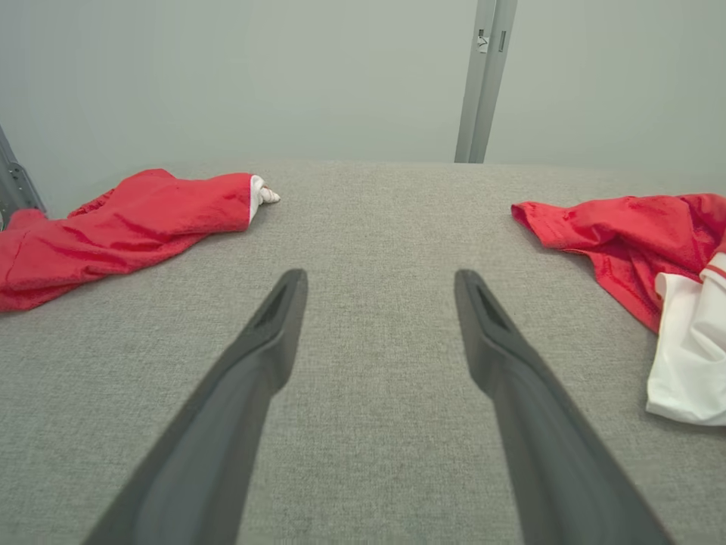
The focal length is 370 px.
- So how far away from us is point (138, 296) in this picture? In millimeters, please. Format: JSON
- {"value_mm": 259}
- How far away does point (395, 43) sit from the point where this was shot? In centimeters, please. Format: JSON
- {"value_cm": 60.0}
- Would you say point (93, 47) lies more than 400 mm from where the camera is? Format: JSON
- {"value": true}
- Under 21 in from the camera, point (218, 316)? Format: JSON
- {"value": true}
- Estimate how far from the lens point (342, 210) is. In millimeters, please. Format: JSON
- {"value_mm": 350}
